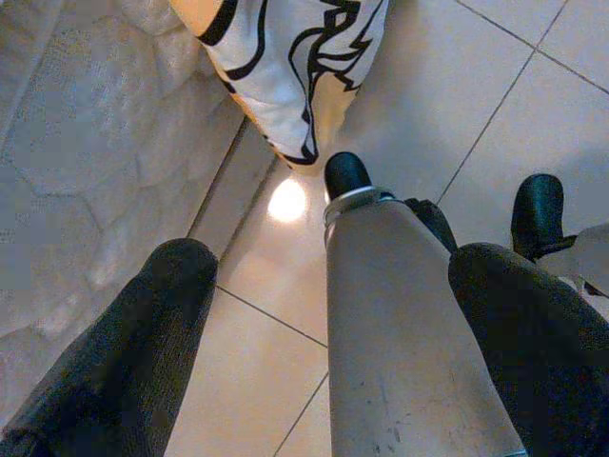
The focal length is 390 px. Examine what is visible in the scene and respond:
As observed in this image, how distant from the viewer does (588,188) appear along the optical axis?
60.5 centimetres

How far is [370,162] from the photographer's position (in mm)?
614

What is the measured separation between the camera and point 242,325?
659 mm

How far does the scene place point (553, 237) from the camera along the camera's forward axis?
0.602 meters

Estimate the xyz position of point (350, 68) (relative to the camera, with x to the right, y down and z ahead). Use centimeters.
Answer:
(2.8, -11.1, 26.6)

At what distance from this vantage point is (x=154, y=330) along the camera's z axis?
0.222 ft

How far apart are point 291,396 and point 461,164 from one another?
485mm

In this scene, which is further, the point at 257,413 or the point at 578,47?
the point at 257,413

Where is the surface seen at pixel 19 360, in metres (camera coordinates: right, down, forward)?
(-0.129, 0.058, 0.170)

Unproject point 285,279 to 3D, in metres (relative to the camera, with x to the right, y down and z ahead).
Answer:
(-0.039, 0.084, 0.638)

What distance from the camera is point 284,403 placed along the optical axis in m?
0.685

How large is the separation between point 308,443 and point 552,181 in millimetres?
614

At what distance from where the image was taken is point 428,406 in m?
0.109

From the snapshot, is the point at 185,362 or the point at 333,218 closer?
the point at 185,362

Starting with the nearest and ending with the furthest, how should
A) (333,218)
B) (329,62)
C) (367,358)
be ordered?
(367,358), (329,62), (333,218)

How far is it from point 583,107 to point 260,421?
73.9 cm

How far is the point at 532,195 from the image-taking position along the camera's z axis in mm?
620

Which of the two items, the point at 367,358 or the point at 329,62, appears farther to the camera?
the point at 329,62

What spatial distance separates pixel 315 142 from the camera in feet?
0.943

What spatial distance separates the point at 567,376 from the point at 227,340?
2.135ft

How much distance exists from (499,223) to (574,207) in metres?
0.116

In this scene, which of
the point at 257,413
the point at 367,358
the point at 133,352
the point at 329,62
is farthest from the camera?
the point at 257,413

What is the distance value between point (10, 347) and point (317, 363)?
1.814 ft
